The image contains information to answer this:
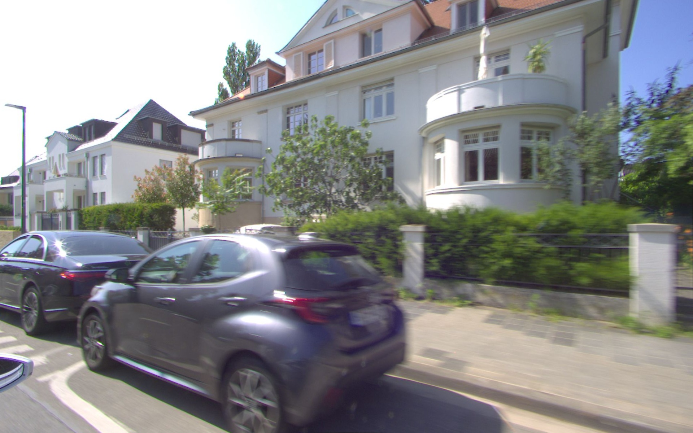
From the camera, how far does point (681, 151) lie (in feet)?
30.6

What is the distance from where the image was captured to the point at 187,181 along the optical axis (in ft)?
53.6

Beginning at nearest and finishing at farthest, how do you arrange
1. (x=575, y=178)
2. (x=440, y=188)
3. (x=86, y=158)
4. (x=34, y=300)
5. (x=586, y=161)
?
1. (x=34, y=300)
2. (x=586, y=161)
3. (x=575, y=178)
4. (x=440, y=188)
5. (x=86, y=158)

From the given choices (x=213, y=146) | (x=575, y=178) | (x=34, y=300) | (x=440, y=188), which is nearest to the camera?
(x=34, y=300)

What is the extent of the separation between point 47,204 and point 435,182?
35.6 m

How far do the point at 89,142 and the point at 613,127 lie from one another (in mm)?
37956

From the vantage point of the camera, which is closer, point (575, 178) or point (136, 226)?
point (575, 178)

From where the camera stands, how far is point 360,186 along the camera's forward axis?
15.7 meters

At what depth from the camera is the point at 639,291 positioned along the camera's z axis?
5030mm

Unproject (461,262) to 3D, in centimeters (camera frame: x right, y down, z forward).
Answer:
(218, 71, 675)

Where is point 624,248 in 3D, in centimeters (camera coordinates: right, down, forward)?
(419, 36, 534)

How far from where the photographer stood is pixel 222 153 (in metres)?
19.1

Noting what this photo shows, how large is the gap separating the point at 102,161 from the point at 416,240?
31493 millimetres

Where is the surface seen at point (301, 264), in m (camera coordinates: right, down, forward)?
(-0.36, 0.32, 2.80)

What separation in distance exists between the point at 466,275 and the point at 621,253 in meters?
2.36

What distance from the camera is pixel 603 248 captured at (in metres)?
5.41

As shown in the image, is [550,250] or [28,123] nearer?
[550,250]

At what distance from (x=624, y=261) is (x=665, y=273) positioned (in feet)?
1.62

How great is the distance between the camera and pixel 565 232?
5.78 metres

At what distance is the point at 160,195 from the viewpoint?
18.0 m

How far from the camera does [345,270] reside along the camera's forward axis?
3870 mm

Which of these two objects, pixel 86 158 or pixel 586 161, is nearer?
pixel 586 161

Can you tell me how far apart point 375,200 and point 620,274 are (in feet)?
34.0
